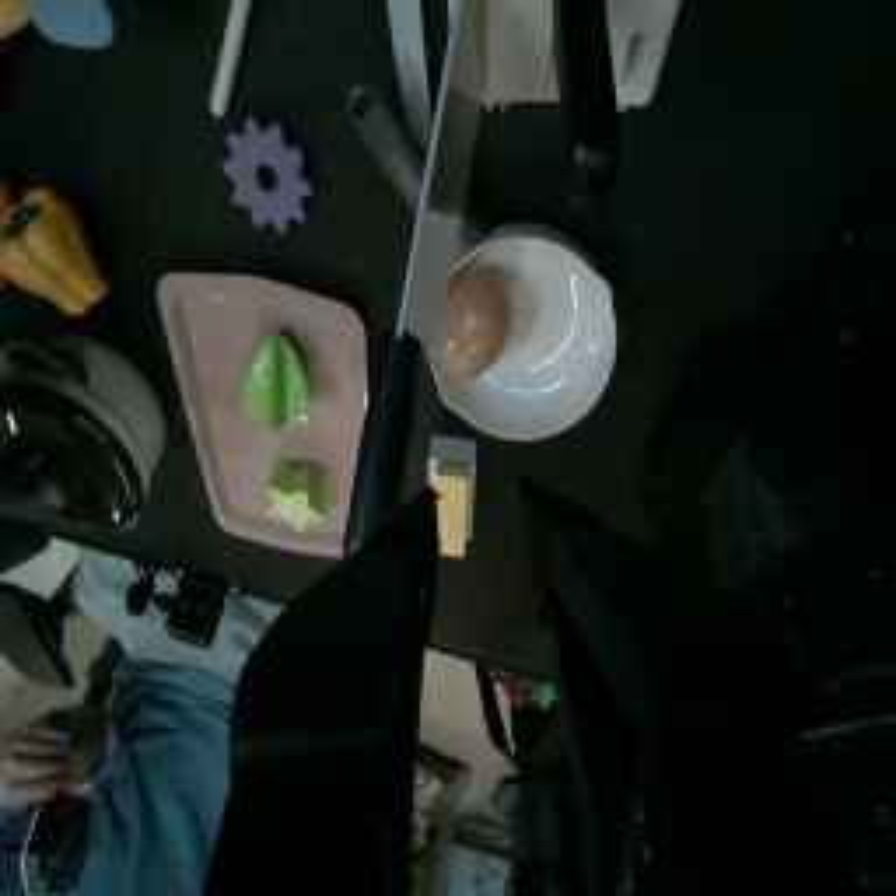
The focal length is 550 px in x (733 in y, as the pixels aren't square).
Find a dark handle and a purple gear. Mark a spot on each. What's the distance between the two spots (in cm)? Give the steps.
Dark handle: at (379, 477), depth ≈ 14.7 cm
Purple gear: at (267, 180), depth ≈ 32.6 cm
Offset across the image ≈ 15.4 cm
Depth offset = 32.6 - 14.7 = 17.9 cm
Straight-line distance = sqrt(offset across the image^2 + depth offset^2) = sqrt(15.4^2 + 17.9^2) = 23.6 cm
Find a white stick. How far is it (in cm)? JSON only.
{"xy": [218, 103], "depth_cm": 30.1}
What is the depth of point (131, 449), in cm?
40.1
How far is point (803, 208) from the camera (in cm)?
29.8
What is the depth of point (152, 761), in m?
0.85
